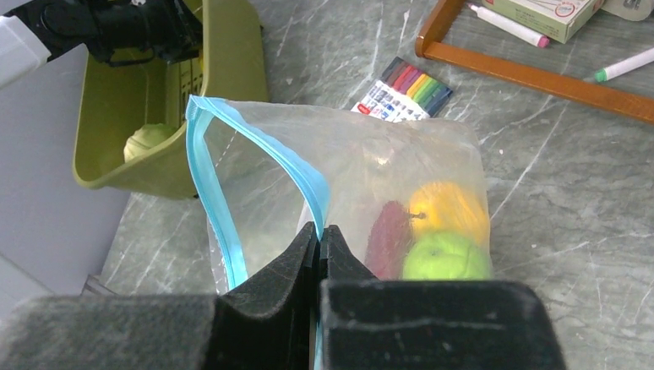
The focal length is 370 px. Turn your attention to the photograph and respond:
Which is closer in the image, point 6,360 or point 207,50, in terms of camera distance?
point 6,360

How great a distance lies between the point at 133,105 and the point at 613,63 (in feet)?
2.334

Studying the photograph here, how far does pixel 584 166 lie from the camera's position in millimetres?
359

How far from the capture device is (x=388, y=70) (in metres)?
0.495

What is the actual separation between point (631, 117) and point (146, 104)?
0.725 m

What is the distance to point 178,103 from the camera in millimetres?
713

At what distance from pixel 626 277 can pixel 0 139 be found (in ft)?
2.770

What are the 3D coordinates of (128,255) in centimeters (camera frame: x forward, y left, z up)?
(69.0, 37.1, -13.2)

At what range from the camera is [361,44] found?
55.0 cm

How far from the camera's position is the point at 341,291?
0.115 ft

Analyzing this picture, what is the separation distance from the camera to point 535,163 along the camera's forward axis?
0.383 m

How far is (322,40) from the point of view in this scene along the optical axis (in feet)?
1.949

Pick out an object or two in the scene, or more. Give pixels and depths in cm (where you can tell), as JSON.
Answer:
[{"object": "teal-blue zipper", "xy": [217, 189], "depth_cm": 18.3}, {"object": "clear zip-top bag", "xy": [368, 163]}]

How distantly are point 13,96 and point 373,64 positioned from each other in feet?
1.875

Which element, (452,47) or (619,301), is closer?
(619,301)

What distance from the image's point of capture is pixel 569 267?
13.48 inches

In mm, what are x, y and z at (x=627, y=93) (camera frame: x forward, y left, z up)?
(341, -288, 88)

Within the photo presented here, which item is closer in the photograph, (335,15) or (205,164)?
(205,164)
